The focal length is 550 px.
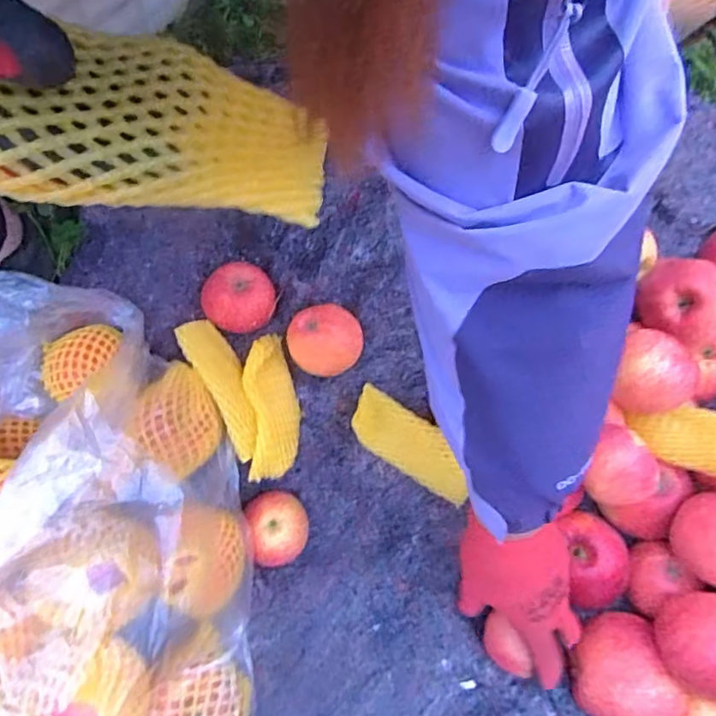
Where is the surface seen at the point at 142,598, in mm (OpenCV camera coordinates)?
(-159, 176, 411)

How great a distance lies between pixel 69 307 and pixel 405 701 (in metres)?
0.491

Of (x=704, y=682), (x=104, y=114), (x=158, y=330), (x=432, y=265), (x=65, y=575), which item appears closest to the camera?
(x=104, y=114)

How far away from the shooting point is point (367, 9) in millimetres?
134

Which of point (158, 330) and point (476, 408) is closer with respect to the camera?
point (476, 408)

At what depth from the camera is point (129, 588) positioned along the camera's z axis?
1.334 feet

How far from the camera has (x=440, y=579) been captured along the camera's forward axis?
57.8 cm

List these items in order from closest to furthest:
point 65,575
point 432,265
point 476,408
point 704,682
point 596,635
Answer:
point 432,265, point 476,408, point 65,575, point 704,682, point 596,635

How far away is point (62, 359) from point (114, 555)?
225mm

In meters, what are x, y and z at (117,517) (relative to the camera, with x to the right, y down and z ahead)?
(-0.180, 0.119, 0.413)

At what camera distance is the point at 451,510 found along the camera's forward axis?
0.603 m

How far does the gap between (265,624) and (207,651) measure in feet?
0.218

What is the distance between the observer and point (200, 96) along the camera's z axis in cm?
22.0

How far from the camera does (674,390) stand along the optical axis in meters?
0.533

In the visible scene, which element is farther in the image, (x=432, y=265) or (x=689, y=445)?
(x=689, y=445)

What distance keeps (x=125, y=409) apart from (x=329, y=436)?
0.694 feet

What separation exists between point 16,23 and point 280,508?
482mm

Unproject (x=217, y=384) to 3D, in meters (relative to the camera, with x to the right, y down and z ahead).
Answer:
(-0.143, 0.026, 0.557)

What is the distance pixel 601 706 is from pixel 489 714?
10.0 centimetres

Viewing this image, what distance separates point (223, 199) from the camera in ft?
0.749

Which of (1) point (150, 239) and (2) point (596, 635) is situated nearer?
(2) point (596, 635)

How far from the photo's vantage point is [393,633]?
22.18 inches

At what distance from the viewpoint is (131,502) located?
0.423m
